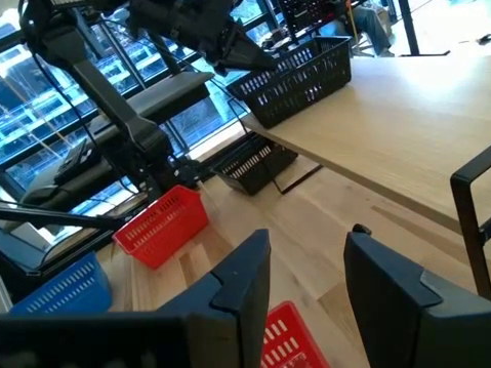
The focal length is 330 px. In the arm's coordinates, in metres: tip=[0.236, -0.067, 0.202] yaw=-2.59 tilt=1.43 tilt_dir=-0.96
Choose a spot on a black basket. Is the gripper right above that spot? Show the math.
Black basket: pixel (277, 92)
Going straight down, the gripper lands at: (373, 363)
Gap right in the image ≈ -0.024 m
Gap up in the image ≈ 0.337 m
Image right, in the arm's axes = (cos(yaw), sin(yaw)) = (cos(-2.59), sin(-2.59)) = (-0.852, -0.524)
Image up, in the arm's axes = (-sin(yaw), cos(yaw)) = (0.524, -0.852)
Move = gap right × image right + gap up × image up = -0.024 × (-0.852, -0.524) + 0.337 × (0.524, -0.852) = (0.197, -0.275) m
Target = tip + move = (0.236, -0.067) + (0.197, -0.275) = (0.433, -0.342) m
Length of the move = √(0.197² + (-0.275)²) = 0.338 m
Lined up (within 0.02 m)? 0.338 ≥ 0.02, so no
